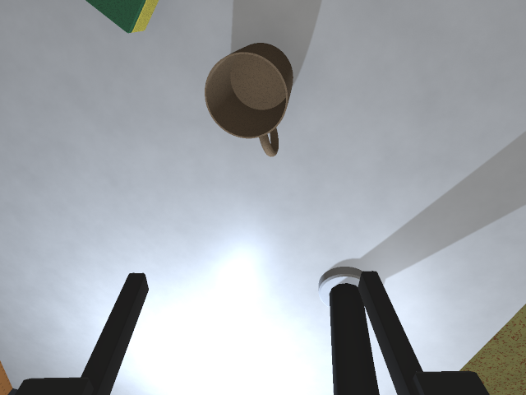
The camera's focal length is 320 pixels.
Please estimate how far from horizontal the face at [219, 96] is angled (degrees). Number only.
89
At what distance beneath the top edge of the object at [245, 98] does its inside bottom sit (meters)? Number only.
0.095
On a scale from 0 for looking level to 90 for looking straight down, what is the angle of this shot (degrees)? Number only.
58
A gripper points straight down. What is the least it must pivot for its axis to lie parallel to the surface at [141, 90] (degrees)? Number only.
90
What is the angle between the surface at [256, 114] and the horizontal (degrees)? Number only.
89
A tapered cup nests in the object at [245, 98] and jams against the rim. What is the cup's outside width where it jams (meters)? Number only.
0.078
